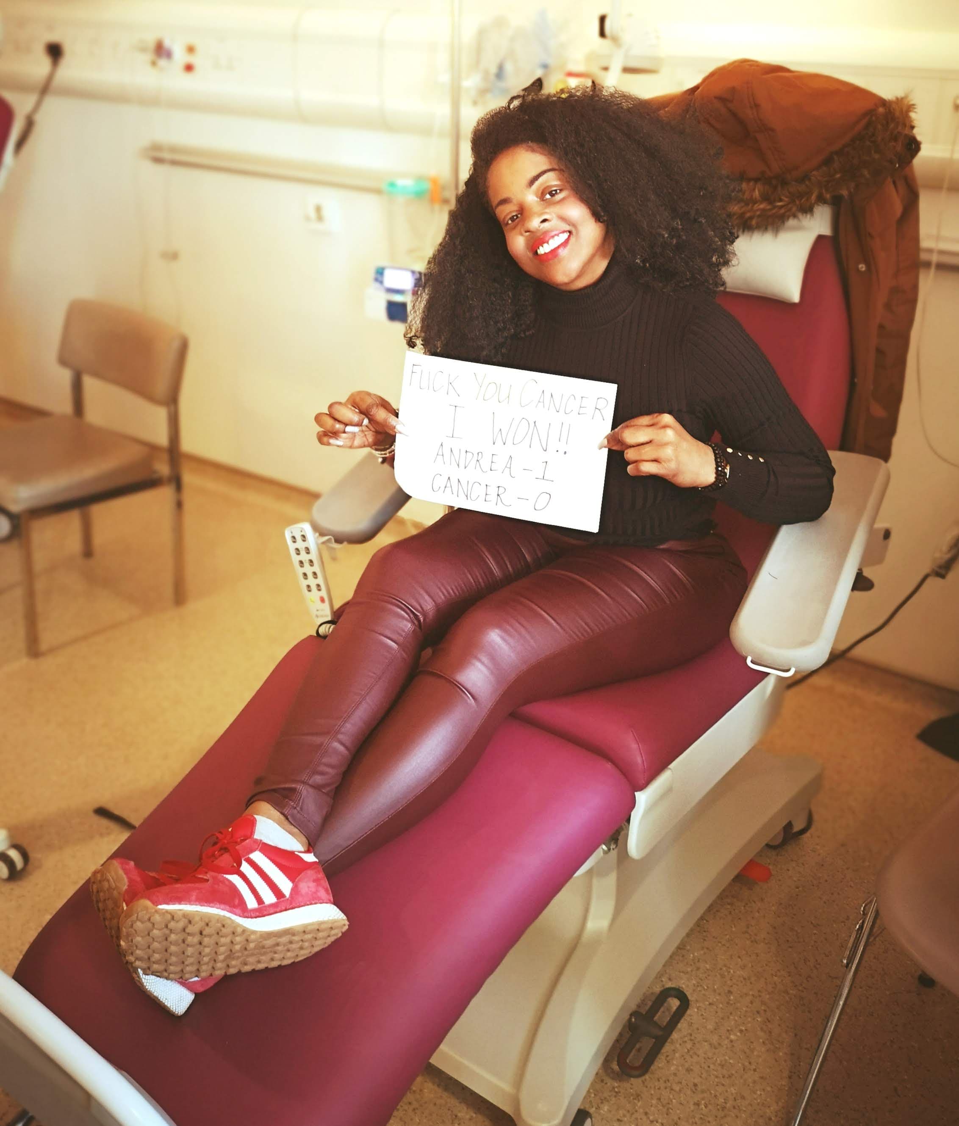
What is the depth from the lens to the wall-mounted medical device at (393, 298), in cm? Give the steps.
Edge pixels: (399, 267), (380, 319)
Actual size across the view ~ 12.8 cm
Size in the image = sqrt((399 - 380)**2 + (319 - 267)**2) = 55 px
Focal length ~ 1030 px
Depth = focal length * actual size / size in the image = 1030 * 12.8 / 55 = 239.7 cm
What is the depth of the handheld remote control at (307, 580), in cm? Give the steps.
Edge pixels: (297, 523), (328, 634)
Actual size across the view ~ 17.2 cm
Size in the image = sqrt((328 - 297)**2 + (634 - 523)**2) = 115 px
Depth = focal length * actual size / size in the image = 1030 * 17.2 / 115 = 154.1 cm
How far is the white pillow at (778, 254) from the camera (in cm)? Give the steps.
Edge pixels: (738, 236), (831, 235)
Actual size across the view ~ 14.5 cm
Size in the image = sqrt((831 - 738)**2 + (236 - 235)**2) = 93 px
Depth = focal length * actual size / size in the image = 1030 * 14.5 / 93 = 160.6 cm
